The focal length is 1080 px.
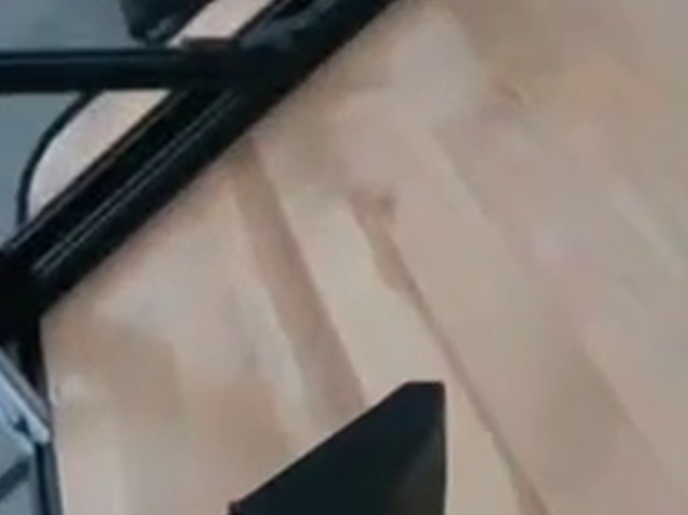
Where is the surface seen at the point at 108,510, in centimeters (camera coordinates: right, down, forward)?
(-11.7, 12.9, 57.1)

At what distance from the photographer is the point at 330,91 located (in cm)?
65.0

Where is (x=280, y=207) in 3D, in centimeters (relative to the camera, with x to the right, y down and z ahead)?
(-3.3, -2.8, 61.8)

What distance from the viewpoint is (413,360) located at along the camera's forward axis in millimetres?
484

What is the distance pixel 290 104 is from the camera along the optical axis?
0.671m

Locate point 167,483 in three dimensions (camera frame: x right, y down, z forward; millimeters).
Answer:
(-85, 112, 552)

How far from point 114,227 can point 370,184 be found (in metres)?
0.206

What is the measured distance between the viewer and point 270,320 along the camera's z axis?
568 mm

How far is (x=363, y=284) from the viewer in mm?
535

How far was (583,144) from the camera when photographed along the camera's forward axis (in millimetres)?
487

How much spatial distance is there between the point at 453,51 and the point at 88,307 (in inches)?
11.07

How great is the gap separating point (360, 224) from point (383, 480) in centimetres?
48.4

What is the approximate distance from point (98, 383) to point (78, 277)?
0.102 m

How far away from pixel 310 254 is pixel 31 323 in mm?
233

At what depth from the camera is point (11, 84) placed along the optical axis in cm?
63.0

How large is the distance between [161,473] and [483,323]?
194 mm

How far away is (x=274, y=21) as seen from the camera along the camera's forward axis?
697 millimetres

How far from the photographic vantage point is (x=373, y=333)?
512mm
